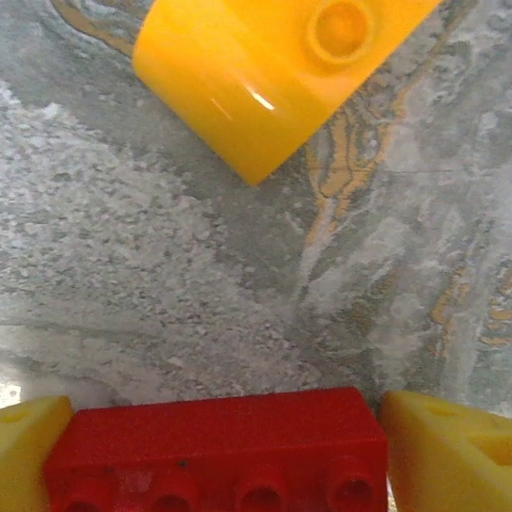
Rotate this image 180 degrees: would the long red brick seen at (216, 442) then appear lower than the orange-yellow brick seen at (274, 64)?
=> no
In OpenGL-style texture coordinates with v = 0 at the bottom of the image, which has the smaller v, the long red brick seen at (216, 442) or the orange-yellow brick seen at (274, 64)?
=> the long red brick
